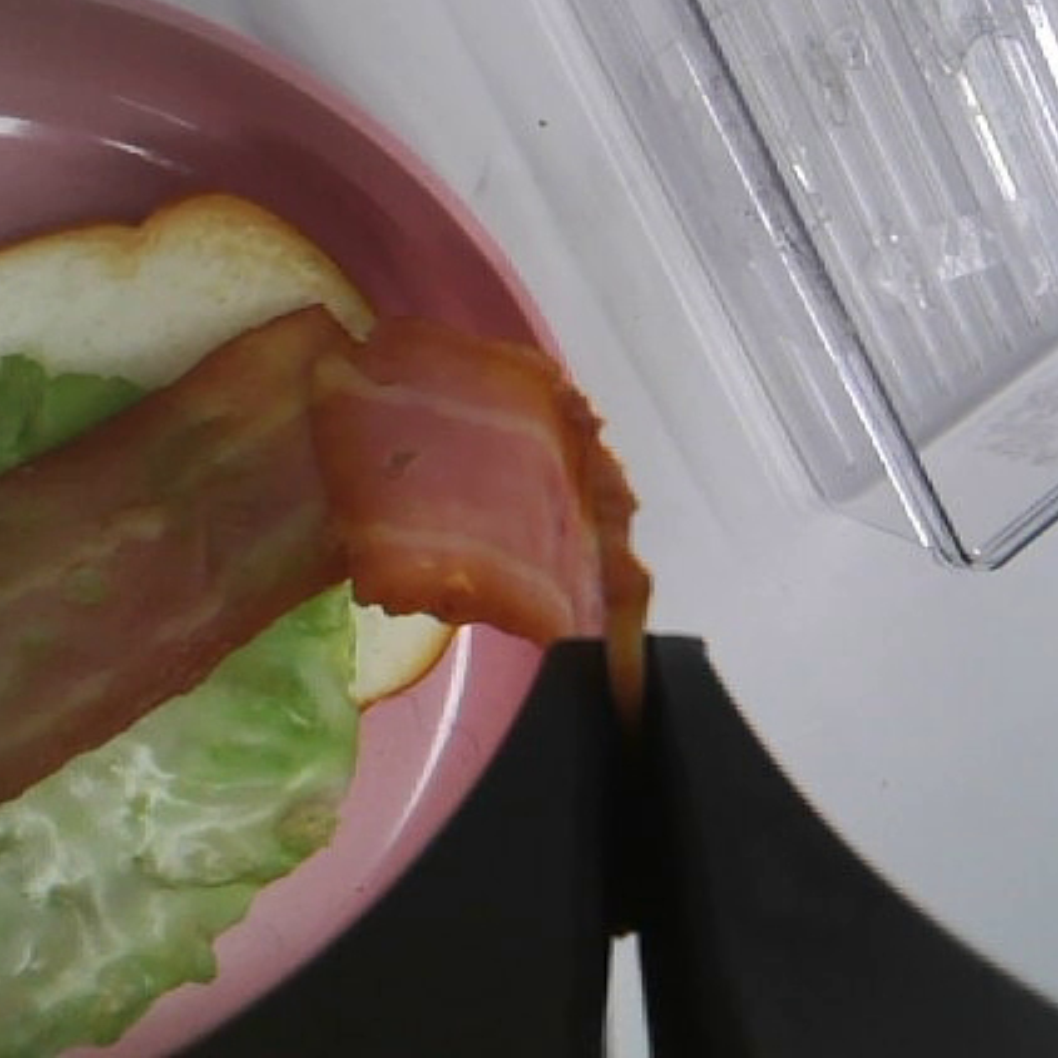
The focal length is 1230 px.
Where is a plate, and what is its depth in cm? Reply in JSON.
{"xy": [1, 104], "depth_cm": 20.9}
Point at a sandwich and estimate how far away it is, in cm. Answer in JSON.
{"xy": [161, 507], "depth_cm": 19.9}
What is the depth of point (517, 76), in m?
0.259
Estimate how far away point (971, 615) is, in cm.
31.5
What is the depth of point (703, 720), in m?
0.098
